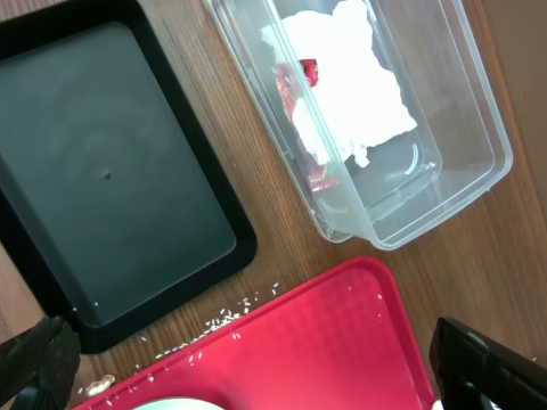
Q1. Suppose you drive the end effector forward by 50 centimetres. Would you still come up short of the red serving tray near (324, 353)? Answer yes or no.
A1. No

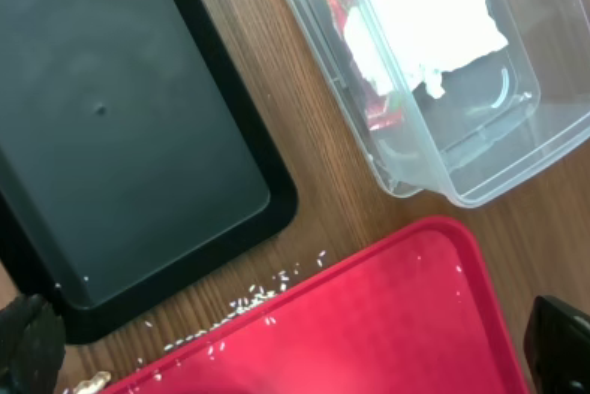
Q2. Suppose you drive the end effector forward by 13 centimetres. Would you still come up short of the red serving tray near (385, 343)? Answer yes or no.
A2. Yes

